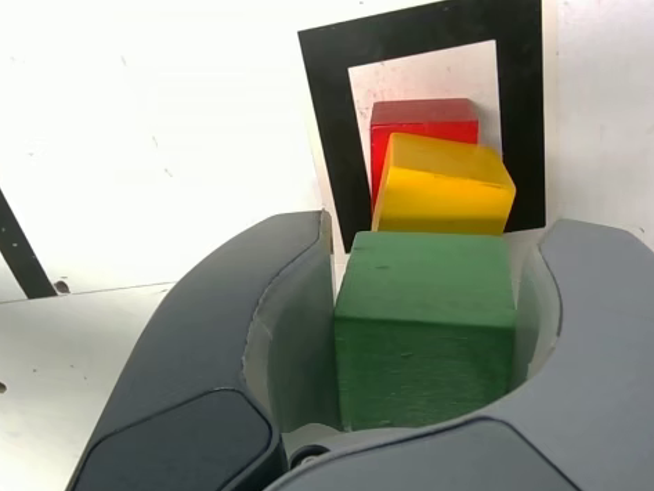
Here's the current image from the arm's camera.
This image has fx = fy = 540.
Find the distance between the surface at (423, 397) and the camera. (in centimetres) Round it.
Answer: 12 cm
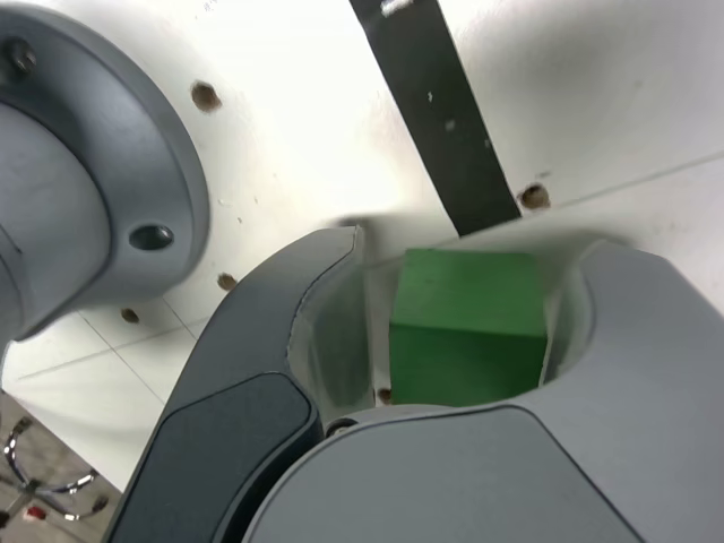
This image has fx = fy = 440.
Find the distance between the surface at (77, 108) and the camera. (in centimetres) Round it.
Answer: 13 cm
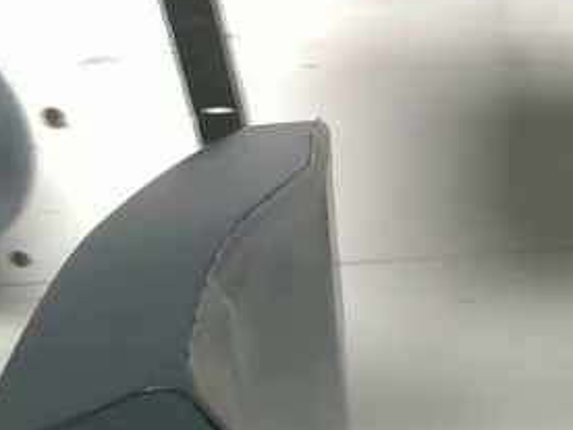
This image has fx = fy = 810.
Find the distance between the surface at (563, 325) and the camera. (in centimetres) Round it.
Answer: 32 cm
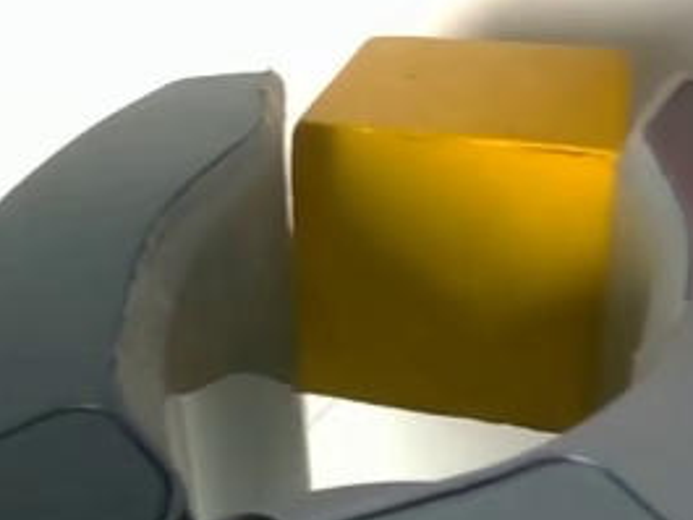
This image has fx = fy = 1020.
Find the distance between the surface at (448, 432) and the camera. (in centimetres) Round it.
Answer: 25 cm
